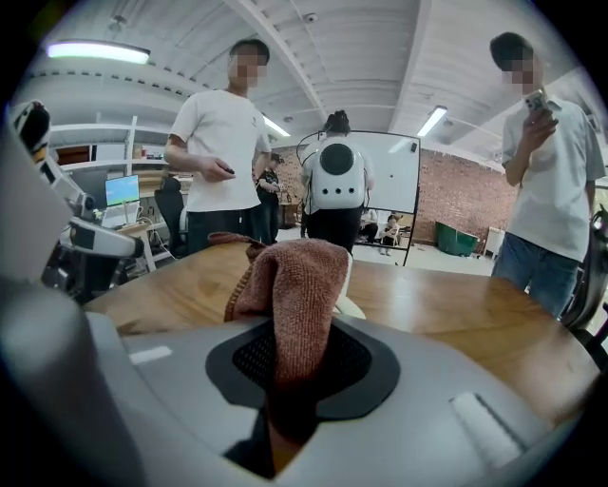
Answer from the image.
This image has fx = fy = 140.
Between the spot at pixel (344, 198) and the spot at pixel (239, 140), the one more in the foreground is the spot at pixel (239, 140).
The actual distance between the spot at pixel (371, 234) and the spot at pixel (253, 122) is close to 2932 mm.
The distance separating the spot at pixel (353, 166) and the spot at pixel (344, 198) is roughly 203 mm.
